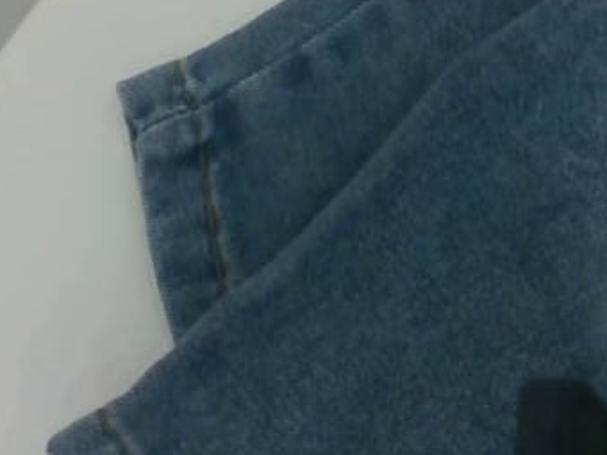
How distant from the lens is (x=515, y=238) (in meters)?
0.227

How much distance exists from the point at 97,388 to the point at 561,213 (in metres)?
0.116

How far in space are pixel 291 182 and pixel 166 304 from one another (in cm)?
4.2

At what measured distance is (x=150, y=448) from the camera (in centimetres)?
24.7

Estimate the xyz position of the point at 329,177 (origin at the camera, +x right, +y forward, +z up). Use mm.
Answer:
(6, 252, 12)

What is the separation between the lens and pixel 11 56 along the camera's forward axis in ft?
0.959

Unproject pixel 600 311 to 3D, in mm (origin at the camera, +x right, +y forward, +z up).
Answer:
(59, 218, -17)

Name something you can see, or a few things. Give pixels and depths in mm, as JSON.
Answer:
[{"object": "hem", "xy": [179, 188], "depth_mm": 264}]

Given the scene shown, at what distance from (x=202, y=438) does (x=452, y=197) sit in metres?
0.077

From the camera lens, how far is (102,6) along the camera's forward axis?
285mm

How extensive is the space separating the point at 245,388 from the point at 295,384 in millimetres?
12

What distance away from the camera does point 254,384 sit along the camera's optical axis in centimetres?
24.1

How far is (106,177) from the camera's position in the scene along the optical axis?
0.898 feet

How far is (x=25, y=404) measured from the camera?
0.879 ft

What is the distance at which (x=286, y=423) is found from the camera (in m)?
0.236
